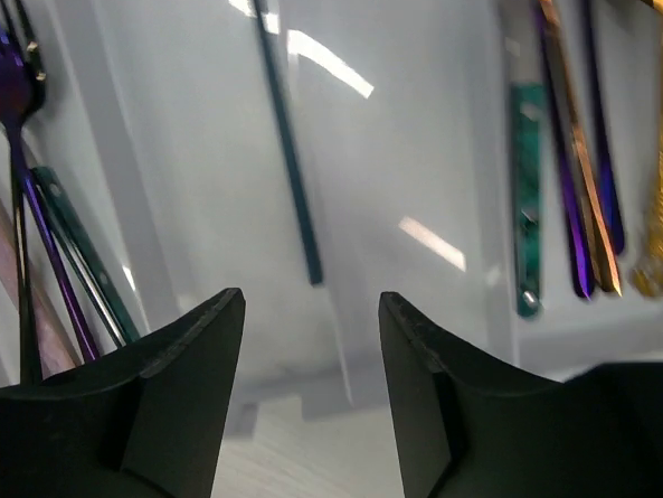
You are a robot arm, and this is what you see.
viewer distance to the dark teal chopstick at <285, 142>: 212 mm
more remote of the spot at <154, 336> and the spot at <226, 356>: The spot at <226, 356>
viewer distance to the spot at <641, 304>: 245 mm
the spot at <403, 111> depth (from camera): 211 mm
camera depth of the spot at <399, 235>: 225 mm
